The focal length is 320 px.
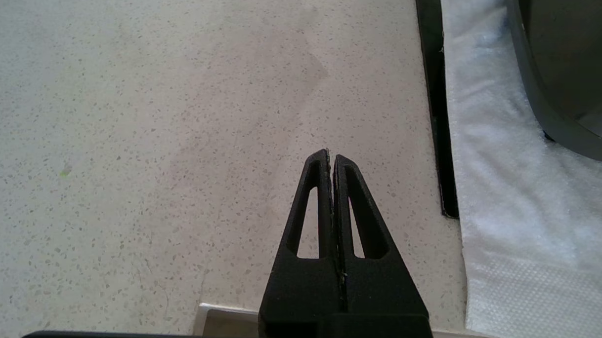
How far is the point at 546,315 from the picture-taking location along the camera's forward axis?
0.275m

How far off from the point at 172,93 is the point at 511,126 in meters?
0.394

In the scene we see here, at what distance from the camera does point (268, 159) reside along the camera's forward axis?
1.127 feet

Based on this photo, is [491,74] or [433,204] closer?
[433,204]

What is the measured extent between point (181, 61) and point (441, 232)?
1.201 feet

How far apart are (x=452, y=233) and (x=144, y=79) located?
0.390 metres

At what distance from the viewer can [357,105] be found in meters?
0.390

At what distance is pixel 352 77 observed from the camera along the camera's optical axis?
1.359 feet

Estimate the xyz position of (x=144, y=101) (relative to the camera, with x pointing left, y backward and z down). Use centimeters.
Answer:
(18.5, -37.7, -7.9)

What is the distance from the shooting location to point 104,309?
26.6cm

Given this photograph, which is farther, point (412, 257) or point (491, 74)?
point (491, 74)

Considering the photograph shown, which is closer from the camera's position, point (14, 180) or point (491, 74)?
point (14, 180)

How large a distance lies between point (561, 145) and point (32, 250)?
1.693 feet

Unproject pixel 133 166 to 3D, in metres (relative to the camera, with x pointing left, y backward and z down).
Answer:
(0.175, -0.334, -0.003)

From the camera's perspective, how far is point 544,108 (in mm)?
314

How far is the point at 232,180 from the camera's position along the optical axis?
0.330m

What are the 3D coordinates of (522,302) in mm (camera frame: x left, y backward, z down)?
(-194, -280, 117)

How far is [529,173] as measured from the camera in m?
0.338

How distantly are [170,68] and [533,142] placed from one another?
43.2cm

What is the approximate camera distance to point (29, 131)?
35.2 cm

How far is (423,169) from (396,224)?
7.5 cm
